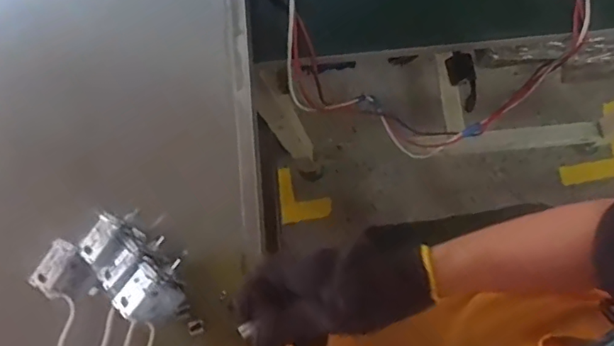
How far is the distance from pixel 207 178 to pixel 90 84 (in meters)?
0.203

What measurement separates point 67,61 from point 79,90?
3.9cm

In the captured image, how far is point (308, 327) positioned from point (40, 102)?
18.13 inches

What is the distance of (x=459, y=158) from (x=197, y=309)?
94.1 cm

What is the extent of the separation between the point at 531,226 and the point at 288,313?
207mm

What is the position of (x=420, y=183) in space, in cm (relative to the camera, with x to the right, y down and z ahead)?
(28.6, 2.6, 129.0)

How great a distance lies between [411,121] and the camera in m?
1.291

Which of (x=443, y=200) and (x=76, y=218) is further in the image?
(x=443, y=200)

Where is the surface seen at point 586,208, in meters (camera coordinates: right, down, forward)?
(0.226, 0.029, 0.406)

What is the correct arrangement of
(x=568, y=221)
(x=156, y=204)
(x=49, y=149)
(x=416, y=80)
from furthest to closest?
1. (x=416, y=80)
2. (x=156, y=204)
3. (x=49, y=149)
4. (x=568, y=221)

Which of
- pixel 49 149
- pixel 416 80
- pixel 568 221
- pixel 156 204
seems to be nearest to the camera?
pixel 568 221

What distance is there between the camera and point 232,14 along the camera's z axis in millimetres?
555

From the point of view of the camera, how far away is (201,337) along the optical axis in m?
0.474

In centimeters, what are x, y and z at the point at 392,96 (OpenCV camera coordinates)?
(21.6, -19.2, 128.0)

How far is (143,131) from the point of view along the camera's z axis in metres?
0.761

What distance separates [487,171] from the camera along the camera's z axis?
129.1 centimetres

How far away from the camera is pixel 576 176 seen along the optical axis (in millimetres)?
1264

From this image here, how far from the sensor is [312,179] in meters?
1.299

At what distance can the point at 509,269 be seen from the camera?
1.402 feet

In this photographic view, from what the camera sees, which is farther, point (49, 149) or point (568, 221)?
point (49, 149)

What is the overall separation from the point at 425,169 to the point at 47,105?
0.849 m

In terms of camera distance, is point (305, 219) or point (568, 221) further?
point (305, 219)

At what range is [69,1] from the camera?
674mm
